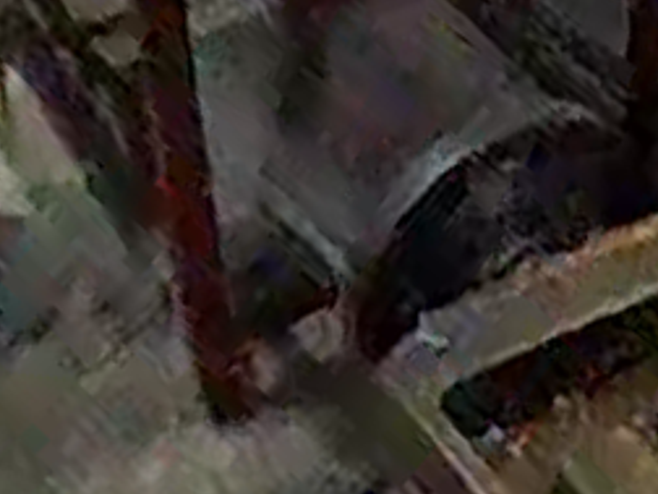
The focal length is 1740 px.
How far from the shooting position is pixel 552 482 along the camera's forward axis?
0.635 m

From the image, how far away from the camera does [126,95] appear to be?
0.441m

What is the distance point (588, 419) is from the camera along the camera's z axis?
65.2 cm

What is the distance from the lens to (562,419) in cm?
64.9

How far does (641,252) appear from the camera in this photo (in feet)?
2.391

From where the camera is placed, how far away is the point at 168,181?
472 mm

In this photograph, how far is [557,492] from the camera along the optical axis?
24.89 inches

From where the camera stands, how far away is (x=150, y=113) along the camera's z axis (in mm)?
461
